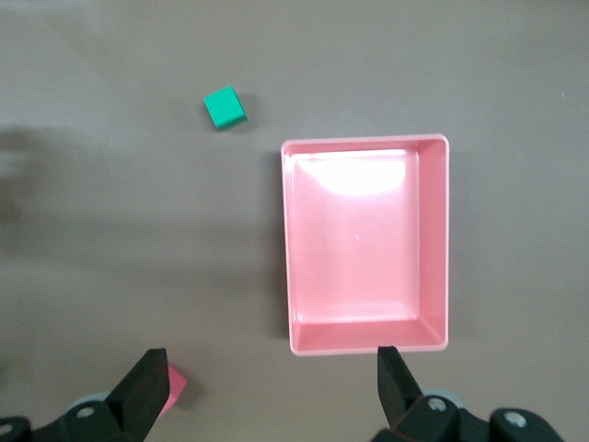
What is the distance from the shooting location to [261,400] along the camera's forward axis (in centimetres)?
66.3

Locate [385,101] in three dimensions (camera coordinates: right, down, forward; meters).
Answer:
(0.148, -0.203, 0.597)

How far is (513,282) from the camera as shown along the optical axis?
2.065 feet

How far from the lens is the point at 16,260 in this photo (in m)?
0.64

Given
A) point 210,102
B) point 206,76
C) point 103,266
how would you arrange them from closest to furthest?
point 210,102 < point 206,76 < point 103,266

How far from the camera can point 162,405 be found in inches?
5.56

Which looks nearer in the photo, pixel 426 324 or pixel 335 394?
pixel 426 324

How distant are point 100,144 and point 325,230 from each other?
41.8cm

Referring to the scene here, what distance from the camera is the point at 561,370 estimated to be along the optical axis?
0.65 meters

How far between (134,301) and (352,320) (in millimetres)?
396

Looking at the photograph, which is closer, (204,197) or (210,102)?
(210,102)

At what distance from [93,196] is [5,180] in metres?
0.16

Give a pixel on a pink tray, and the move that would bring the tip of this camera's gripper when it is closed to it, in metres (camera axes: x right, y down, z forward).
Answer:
[365, 145], offset (0.117, -0.179, 0.387)

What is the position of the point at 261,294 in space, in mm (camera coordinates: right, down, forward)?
(-63, 129, 639)

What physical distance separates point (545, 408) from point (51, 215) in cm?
96.8

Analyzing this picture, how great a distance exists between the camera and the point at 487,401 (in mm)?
656

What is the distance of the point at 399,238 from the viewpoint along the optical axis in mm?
623

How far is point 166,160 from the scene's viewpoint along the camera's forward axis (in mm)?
614
